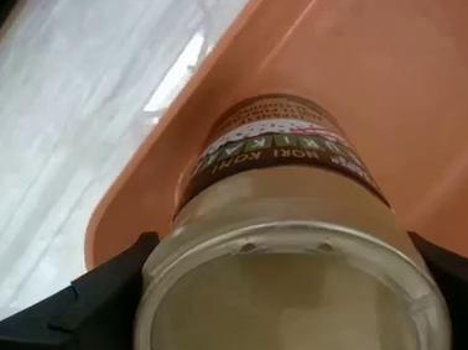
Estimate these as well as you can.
How far above or below the gripper's pointing line does the orange bin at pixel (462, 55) sit in the in-hand camera, in millimeters? Positive means down.
Answer:
-49
What lateral offset do the fingertips have to make up to be aligned with the orange bin, in millimeters? Use signs: + is right.
Answer:
+94
Give the straight-line distance between the tan-lidded jar and the tool tip. I need it in millimeters.
Answer:
36
